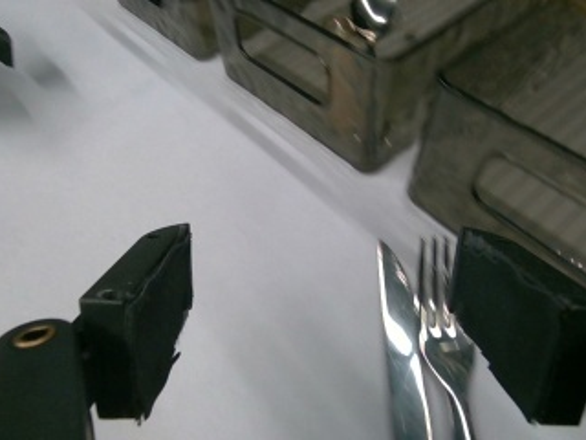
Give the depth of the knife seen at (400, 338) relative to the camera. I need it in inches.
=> 7.1
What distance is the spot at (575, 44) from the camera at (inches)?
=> 10.7
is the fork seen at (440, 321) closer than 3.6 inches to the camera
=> no
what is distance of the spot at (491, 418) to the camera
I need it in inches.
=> 6.3
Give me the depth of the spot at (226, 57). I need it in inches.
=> 11.1
